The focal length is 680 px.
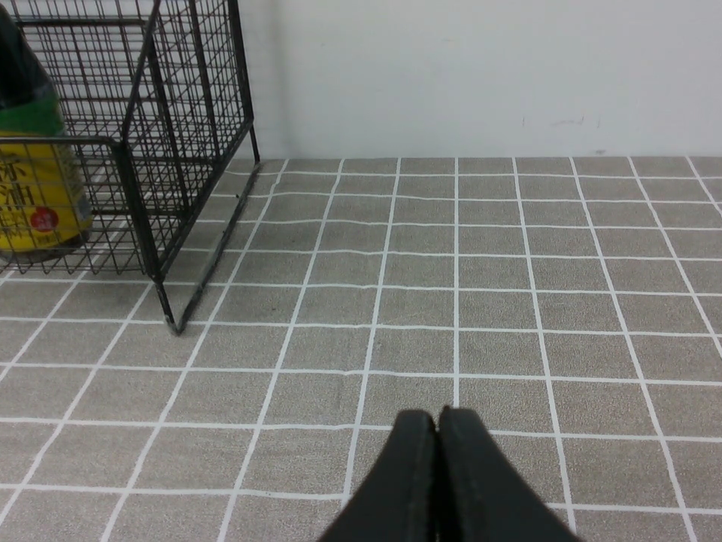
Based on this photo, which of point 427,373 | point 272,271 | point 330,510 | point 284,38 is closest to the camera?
point 330,510

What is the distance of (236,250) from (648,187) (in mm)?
322

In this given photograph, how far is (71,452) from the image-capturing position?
1.091 feet

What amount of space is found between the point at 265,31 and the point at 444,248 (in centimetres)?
22.7

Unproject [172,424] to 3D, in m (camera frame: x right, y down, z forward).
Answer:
(-0.093, 0.076, 0.345)

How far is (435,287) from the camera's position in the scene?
1.420ft

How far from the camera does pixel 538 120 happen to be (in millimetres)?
566

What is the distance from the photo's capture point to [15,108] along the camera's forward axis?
0.388 meters

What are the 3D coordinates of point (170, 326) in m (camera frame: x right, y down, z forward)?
(-0.109, 0.032, 0.400)

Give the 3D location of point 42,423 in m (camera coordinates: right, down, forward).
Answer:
(-0.157, 0.076, 0.348)

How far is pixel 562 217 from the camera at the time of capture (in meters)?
0.496

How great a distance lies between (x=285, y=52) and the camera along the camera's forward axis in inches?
21.54

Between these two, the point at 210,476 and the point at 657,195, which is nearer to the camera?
the point at 210,476

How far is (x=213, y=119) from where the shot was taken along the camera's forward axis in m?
0.501

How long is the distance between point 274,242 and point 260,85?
6.18 inches

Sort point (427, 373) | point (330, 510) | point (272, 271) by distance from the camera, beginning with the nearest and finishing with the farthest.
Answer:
point (330, 510), point (427, 373), point (272, 271)

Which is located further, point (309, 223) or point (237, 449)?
point (309, 223)

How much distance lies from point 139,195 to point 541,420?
0.238 m

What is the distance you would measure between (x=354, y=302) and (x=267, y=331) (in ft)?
0.185

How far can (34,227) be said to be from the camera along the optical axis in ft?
1.440

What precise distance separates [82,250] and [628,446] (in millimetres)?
366

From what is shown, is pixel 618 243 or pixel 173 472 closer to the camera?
pixel 173 472

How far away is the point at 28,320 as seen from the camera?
1.366 feet
